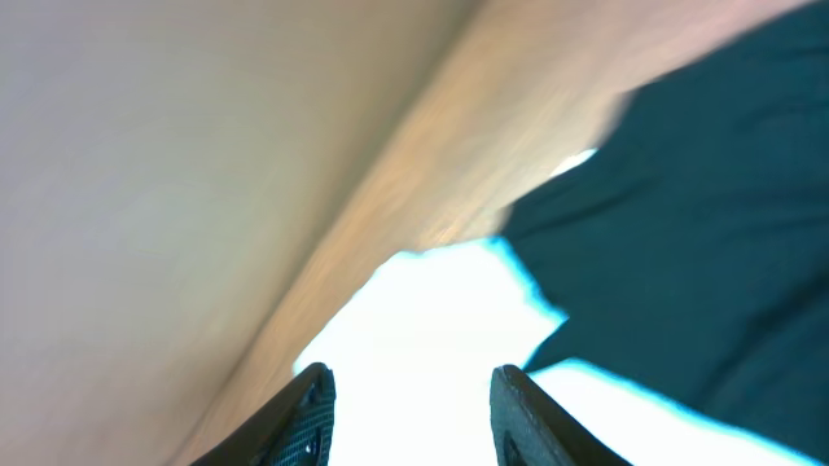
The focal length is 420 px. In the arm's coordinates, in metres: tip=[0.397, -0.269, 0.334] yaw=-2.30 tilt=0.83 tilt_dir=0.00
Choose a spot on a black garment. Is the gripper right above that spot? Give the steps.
Black garment: at (669, 240)
Going straight down, the gripper lands at: (641, 321)
Error right in the picture ~ 0.026 m
Error up in the picture ~ 0.070 m
Picture right, in the arm's axes = (cos(yaw), sin(yaw)) = (cos(-2.30), sin(-2.30)) = (-0.666, -0.746)
Picture up, in the arm's axes = (-sin(yaw), cos(yaw)) = (0.746, -0.666)
Move = error right * picture right + error up * picture up = 0.026 * (-0.666, -0.746) + 0.070 * (0.746, -0.666) = (0.035, -0.066) m
Goal = tip + move = (0.397, -0.269) + (0.035, -0.066) = (0.432, -0.335) m
Length of the move = sqrt(0.035**2 + (-0.066)**2) = 0.075 m
Lined up (within 0.02 m)? 0.075 >= 0.02, so no
